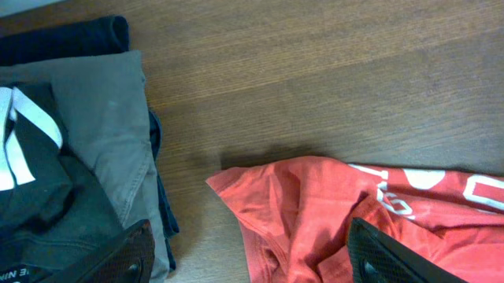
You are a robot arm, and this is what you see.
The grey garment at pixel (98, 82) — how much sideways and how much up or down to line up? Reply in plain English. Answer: It needs 13.6 centimetres to the left and 2.1 centimetres up.
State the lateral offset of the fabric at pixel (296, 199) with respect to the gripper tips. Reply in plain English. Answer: 4.3 centimetres to the right or so.
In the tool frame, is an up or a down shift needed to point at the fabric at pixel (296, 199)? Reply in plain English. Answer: To aim directly at the fabric at pixel (296, 199), the end effector must shift, in its own frame, down.
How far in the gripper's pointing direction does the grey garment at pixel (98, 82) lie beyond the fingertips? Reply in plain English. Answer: Approx. 15.4 centimetres.
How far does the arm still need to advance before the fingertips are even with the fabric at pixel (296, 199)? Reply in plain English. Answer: Around 13.0 centimetres forward.
